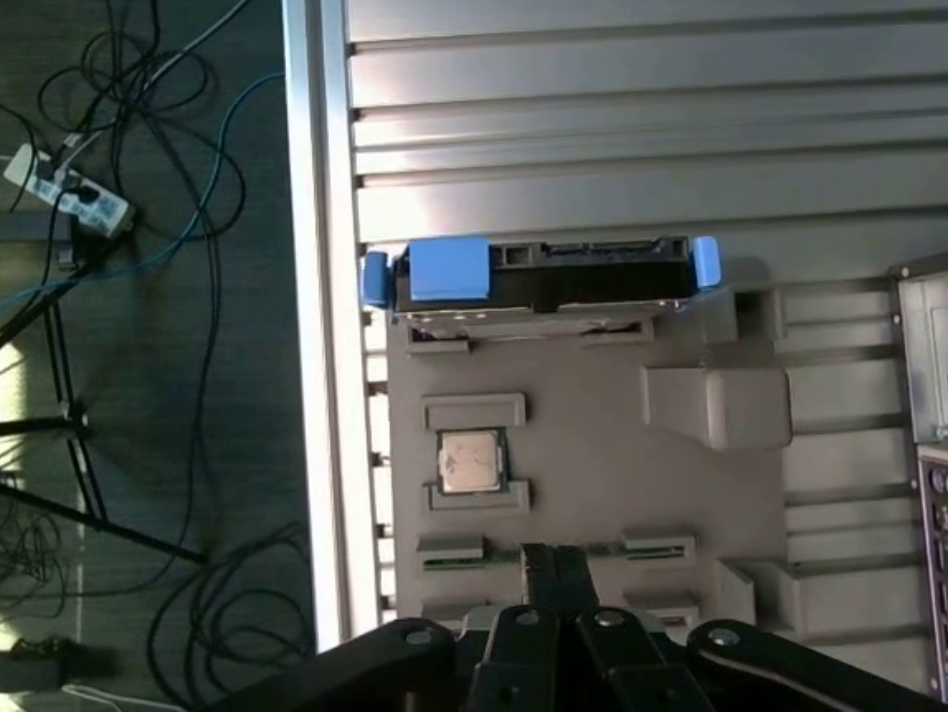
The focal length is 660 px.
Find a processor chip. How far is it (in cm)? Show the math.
Pixel: (469, 455)
Endpoints: (438, 463), (502, 460)
Apparent size = sqrt((502 - 438)^2 + (463 - 460)^2) = 64 px
Real size: about 3.5 cm
Distance = focal length * real size / apparent size = 660 * 3.5 / 64 = 36.1 cm
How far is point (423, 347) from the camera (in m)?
0.346
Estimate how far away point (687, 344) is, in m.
0.368
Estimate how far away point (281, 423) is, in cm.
119.0
